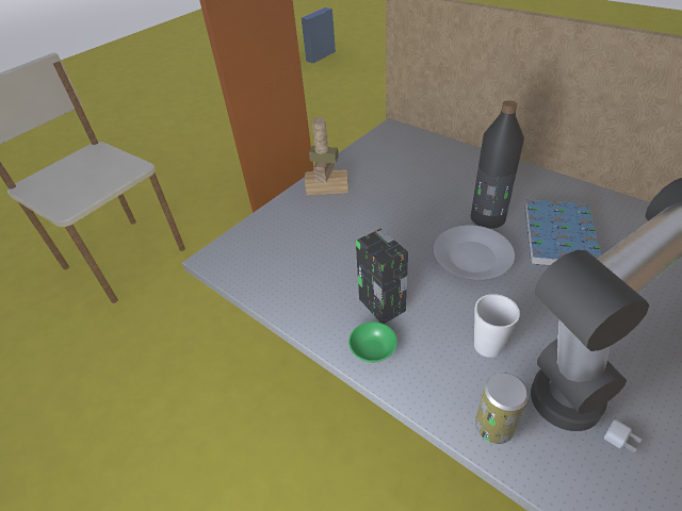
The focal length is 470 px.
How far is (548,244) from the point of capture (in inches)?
43.26

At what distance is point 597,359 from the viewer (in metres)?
0.68

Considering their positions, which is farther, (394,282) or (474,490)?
(474,490)

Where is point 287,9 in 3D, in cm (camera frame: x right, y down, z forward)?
(-22.0, -101.0, 194.1)

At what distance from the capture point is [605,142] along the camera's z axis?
47.38 inches

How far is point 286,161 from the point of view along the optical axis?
2317 mm

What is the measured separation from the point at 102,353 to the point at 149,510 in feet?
2.20

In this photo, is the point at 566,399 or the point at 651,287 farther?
the point at 651,287

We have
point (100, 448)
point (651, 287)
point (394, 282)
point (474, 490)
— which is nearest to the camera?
point (394, 282)

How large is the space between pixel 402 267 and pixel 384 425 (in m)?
0.84

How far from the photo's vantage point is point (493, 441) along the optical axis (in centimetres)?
79.0

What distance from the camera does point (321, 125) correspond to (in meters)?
1.20

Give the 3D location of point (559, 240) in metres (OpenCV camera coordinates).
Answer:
(0.511, -0.036, 1.106)

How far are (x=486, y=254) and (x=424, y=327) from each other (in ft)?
0.86

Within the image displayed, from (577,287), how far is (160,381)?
60.89 inches

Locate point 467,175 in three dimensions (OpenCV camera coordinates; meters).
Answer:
(0.361, -0.230, 1.356)

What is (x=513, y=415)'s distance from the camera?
28.59 inches

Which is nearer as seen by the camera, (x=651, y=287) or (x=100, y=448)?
(x=651, y=287)

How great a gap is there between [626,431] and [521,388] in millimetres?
206

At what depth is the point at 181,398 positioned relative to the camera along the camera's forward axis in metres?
1.68

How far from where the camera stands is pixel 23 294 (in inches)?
82.83

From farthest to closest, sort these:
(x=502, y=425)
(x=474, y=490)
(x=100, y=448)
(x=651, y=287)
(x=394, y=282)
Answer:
(x=100, y=448) → (x=474, y=490) → (x=651, y=287) → (x=394, y=282) → (x=502, y=425)

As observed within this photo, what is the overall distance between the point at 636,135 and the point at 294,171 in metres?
1.58
